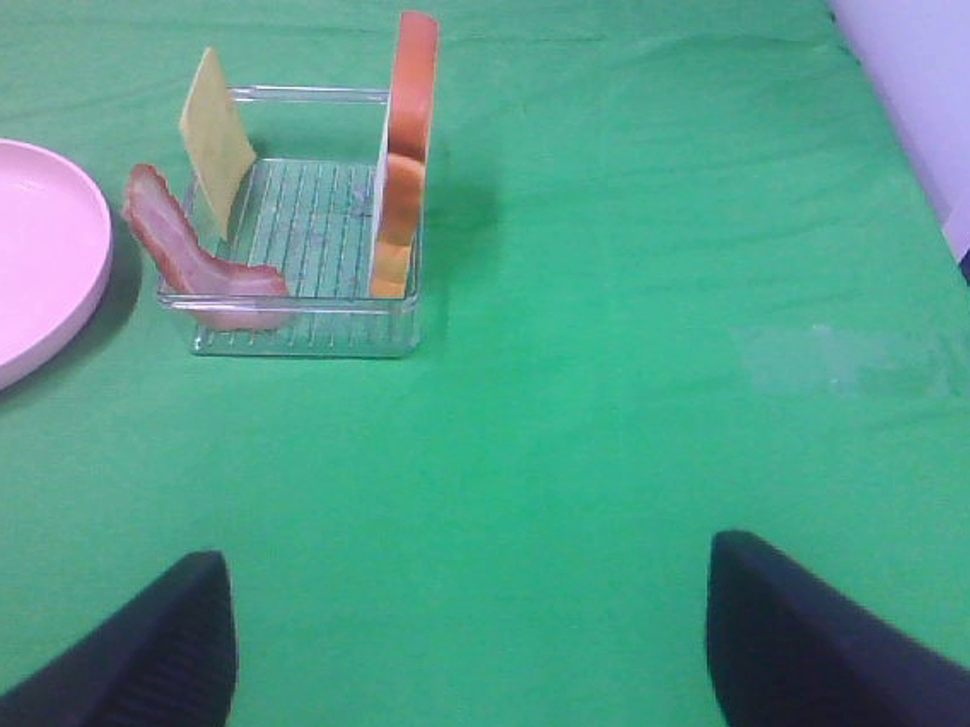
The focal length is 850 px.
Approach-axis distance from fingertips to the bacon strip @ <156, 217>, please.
33.0 centimetres ahead.
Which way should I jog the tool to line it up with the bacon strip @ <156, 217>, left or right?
Easy: left.
